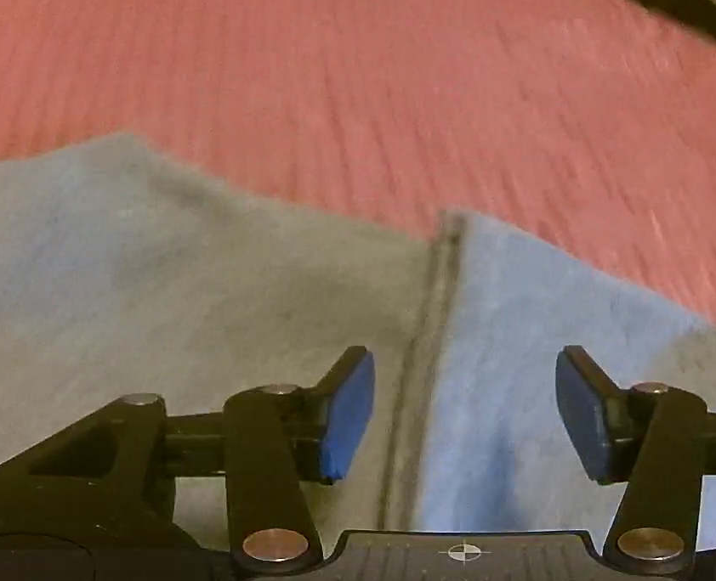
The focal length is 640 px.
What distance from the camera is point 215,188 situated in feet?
0.811

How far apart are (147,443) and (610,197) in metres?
0.306

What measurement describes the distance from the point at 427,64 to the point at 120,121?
182mm

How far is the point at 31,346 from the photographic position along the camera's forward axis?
19.2 centimetres

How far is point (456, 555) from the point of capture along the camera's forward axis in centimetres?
6.5

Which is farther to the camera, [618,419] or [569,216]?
[569,216]

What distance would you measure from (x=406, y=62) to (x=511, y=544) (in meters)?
0.323

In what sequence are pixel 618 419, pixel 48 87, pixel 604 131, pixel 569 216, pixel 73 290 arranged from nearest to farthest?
pixel 618 419
pixel 73 290
pixel 48 87
pixel 569 216
pixel 604 131

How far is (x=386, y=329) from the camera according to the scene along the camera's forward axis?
23.3 cm

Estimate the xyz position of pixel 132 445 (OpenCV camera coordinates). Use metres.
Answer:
(-0.033, 0.023, 0.088)

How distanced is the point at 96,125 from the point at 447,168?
0.166 m

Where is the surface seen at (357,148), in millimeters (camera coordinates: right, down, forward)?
(-1, -66, 294)

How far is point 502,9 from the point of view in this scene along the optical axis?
42.0 centimetres

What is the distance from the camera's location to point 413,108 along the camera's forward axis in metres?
0.324

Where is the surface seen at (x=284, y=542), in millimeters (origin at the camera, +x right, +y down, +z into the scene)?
(-9, 29, 69)

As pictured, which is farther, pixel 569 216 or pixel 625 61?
pixel 625 61

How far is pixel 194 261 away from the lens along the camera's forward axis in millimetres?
230

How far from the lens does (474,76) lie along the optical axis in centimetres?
35.8

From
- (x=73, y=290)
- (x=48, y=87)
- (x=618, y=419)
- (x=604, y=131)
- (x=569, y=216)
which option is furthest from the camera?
(x=604, y=131)

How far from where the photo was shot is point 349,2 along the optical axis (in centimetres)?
36.3

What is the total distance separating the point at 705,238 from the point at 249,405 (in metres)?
0.321

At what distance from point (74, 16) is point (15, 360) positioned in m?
0.190

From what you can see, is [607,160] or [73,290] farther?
[607,160]
